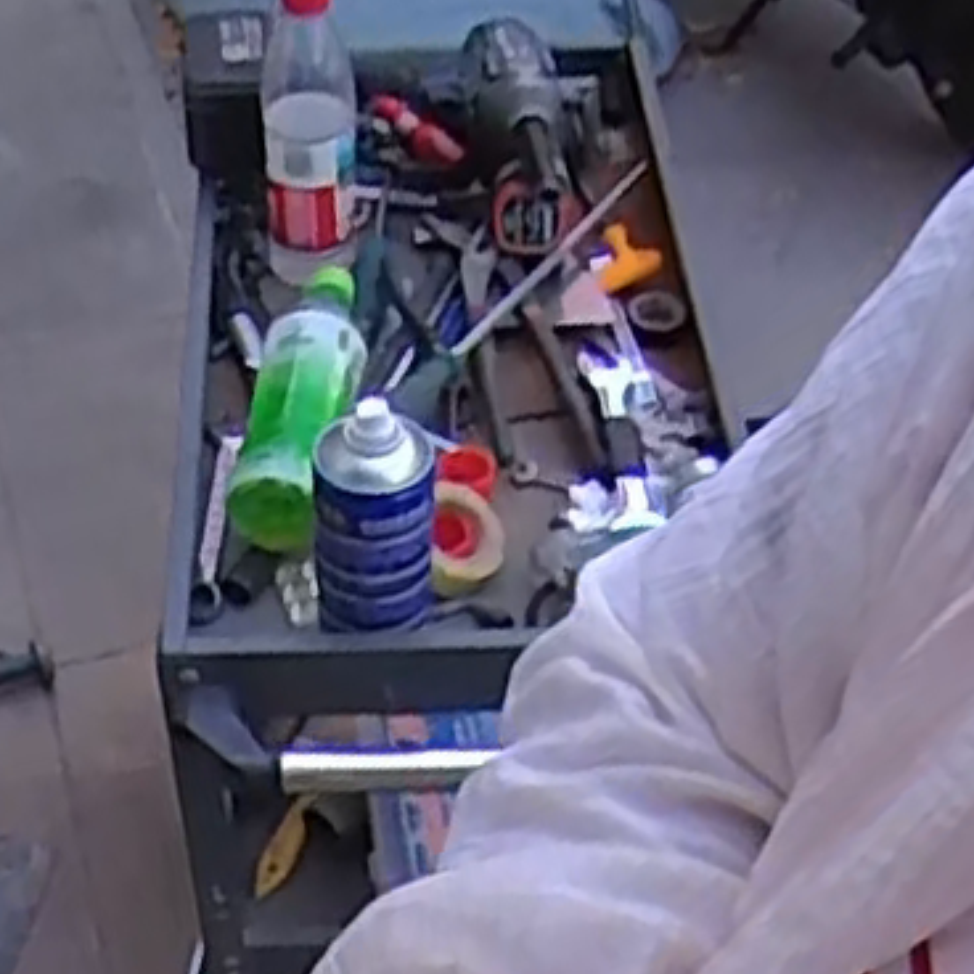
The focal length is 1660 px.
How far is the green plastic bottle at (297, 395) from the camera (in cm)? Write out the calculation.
Endpoints: (335, 267), (266, 552)
Actual size ~ 18.6 cm
Size in the image = sqrt((335 - 266)**2 + (552 - 267)**2) = 293 px
Distance = focal length * actual size / size in the image = 1660 * 18.6 / 293 = 105.4 cm
